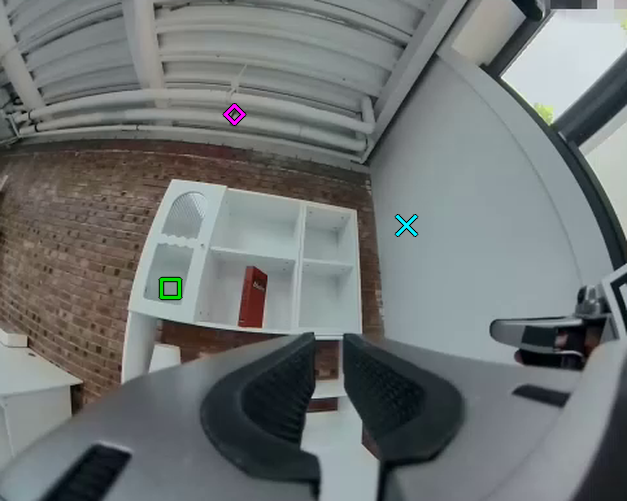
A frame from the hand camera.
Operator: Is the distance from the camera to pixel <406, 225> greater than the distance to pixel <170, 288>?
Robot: yes
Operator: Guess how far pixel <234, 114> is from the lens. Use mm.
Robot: 1151 millimeters
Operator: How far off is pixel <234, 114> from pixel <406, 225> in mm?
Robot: 1383 millimeters
